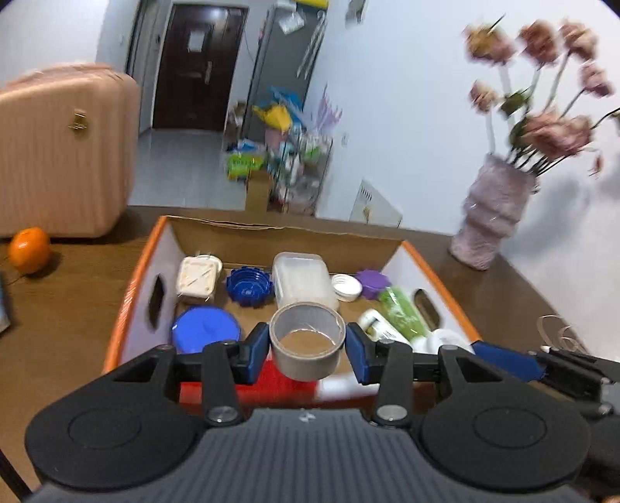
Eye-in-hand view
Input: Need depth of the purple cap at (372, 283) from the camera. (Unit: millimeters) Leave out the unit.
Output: 392
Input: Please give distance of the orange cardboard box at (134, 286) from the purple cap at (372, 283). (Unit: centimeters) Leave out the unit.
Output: 29.6
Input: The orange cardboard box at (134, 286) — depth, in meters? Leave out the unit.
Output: 0.210
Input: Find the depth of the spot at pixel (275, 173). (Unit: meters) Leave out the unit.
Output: 2.288
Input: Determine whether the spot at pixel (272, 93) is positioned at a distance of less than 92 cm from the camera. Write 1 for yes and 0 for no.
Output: 0
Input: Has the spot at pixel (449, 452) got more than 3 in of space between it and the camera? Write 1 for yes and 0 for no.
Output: 0
